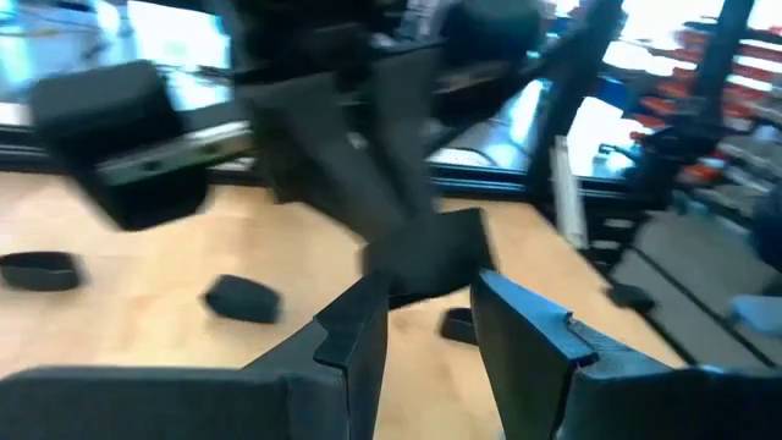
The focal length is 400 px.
| object width the small black block located at [237, 298] (centimetres) | 2.9 |
| viewer distance to the small black block located at [237, 298] (centimetres) | 29.0 |
| real length of the small black block located at [237, 298] (centimetres) | 5.3 |
